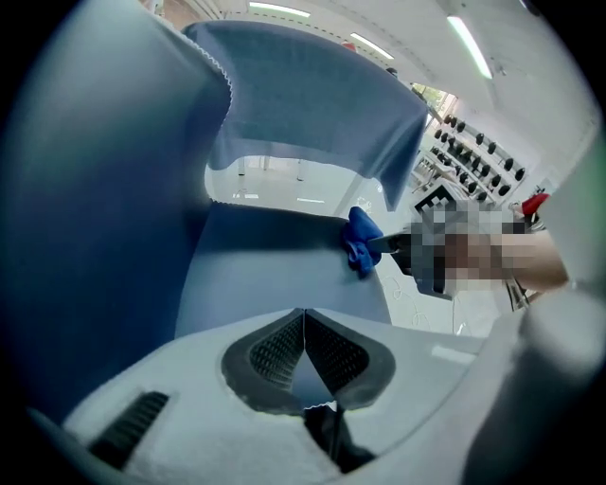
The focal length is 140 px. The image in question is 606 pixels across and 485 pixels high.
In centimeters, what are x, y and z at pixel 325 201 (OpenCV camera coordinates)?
(18.7, -31.3, 114.2)

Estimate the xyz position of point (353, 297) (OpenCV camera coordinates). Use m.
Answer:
(0.096, 0.110, 0.249)

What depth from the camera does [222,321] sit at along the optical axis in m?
0.17

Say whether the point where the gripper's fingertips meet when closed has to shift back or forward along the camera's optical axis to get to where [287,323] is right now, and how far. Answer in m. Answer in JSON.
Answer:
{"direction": "back", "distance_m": 0.026}

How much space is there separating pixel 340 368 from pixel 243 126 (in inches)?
17.25

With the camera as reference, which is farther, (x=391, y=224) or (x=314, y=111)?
(x=391, y=224)

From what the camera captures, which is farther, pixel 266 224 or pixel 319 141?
pixel 319 141

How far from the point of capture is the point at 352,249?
0.954 ft

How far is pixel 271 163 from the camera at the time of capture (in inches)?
50.00

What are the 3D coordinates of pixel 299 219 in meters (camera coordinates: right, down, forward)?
(-0.006, -0.047, 0.328)

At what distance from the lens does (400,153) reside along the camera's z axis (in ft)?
1.23

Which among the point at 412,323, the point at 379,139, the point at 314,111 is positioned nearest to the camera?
the point at 314,111

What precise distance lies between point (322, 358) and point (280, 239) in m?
0.22

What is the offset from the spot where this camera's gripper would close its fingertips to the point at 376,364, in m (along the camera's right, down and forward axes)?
(0.022, -0.002, -0.066)

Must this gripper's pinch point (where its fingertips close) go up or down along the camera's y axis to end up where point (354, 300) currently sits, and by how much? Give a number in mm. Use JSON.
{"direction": "down", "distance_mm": 62}

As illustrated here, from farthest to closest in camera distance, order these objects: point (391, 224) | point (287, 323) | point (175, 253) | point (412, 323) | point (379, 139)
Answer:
point (391, 224)
point (412, 323)
point (379, 139)
point (175, 253)
point (287, 323)

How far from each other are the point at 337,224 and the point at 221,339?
335 millimetres

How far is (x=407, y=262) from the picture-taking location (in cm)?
23.3

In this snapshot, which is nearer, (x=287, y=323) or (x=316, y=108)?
(x=287, y=323)

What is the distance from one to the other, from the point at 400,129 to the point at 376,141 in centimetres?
8.1

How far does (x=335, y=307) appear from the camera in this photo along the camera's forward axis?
229 mm

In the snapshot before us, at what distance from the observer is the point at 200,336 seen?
60mm

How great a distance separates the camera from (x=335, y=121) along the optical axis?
0.982ft

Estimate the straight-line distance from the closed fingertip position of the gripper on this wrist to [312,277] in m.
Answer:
0.14

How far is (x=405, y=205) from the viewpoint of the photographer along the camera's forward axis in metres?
1.68

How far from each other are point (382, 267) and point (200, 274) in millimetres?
1012

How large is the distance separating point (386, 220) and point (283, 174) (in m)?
1.08
